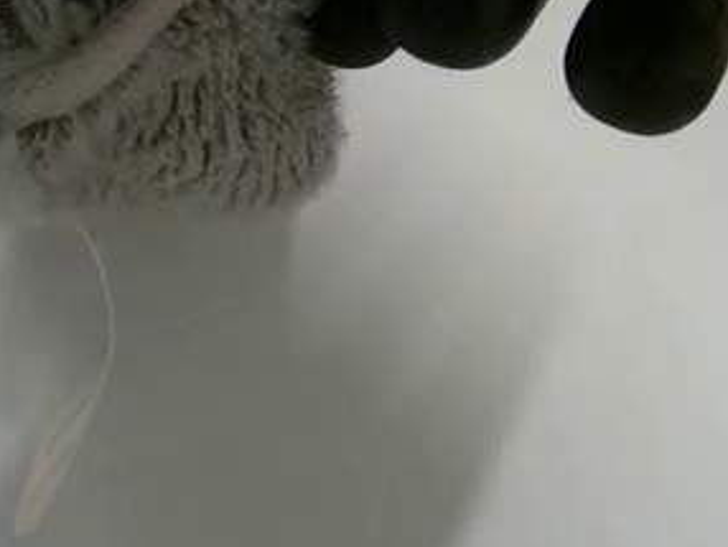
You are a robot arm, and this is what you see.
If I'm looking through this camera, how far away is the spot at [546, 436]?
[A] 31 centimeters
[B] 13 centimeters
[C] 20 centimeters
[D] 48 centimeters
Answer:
A
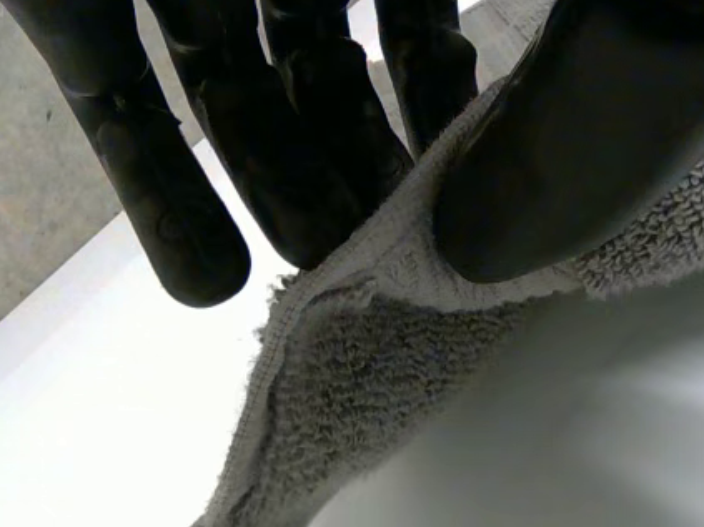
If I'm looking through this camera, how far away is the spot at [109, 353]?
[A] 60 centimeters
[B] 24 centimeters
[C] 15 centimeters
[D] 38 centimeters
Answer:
D
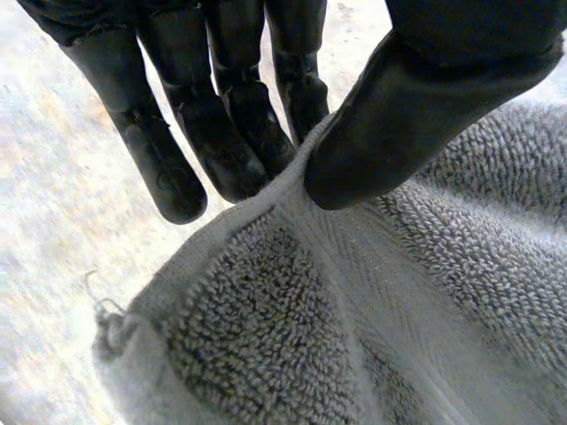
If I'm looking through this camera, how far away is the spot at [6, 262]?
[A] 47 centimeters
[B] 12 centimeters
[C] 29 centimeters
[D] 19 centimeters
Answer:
A
